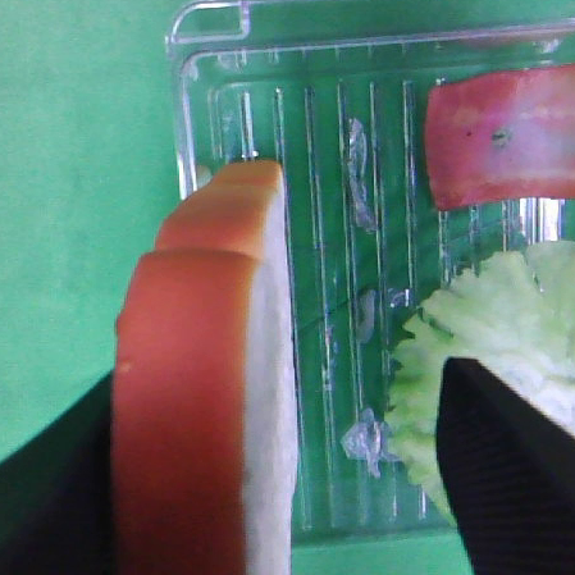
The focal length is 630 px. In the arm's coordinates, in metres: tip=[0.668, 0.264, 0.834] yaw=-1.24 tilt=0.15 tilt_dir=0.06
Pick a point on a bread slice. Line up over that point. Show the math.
Bread slice: pixel (205, 395)
Where the gripper would land: (274, 268)
Error right in the image ~ -0.014 m
Error up in the image ~ 0.017 m, ignoring height (the point only appears below the landing spot because of the viewpoint)
Image right, in the arm's axes = (cos(yaw), sin(yaw)) = (cos(-1.24), sin(-1.24)) = (0.325, -0.946)
Image up, in the arm's axes = (-sin(yaw), cos(yaw)) = (0.946, 0.325)
Move = error right * image right + error up * image up = -0.014 * (0.325, -0.946) + 0.017 * (0.946, 0.325) = (0.012, 0.019) m
Goal = tip + move = (0.668, 0.264) + (0.012, 0.019) = (0.680, 0.283) m
Distance to move = sqrt(0.012**2 + 0.019**2) = 0.022 m
Lined up already (within 0.02 m)? 0.022 >= 0.02, so no
